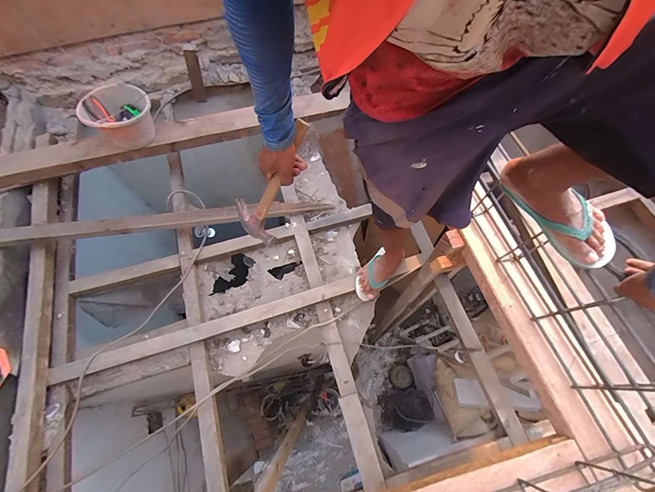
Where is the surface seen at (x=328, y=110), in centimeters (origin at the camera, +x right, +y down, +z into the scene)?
(0.5, -60.7, 136.0)

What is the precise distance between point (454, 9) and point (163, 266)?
1365 millimetres

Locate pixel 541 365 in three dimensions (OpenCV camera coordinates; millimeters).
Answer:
(536, 298, 760)

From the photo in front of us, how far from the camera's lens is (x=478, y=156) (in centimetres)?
53.7

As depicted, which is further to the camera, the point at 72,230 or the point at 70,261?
the point at 70,261

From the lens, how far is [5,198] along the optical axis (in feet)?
4.05

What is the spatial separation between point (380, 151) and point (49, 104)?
72.32 inches

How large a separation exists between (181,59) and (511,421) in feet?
6.96

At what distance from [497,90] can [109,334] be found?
1.73m

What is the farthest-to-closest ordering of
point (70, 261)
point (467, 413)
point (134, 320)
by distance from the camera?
point (467, 413) > point (134, 320) > point (70, 261)

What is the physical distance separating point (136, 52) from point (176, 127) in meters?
0.54

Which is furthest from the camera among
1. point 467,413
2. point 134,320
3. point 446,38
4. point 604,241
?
point 467,413

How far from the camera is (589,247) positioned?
0.59 metres

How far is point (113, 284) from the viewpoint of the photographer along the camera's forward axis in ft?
4.13

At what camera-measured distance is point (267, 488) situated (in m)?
1.07

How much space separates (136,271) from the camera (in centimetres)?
125.7

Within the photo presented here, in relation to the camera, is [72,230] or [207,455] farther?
[72,230]

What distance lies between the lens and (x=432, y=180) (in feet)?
1.99

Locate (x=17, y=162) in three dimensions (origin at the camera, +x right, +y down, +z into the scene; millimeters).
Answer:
(-1220, -328, 1195)

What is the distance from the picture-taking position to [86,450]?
1416 mm

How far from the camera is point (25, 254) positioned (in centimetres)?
122.7

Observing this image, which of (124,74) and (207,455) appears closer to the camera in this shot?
(207,455)

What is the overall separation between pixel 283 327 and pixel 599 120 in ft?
3.54
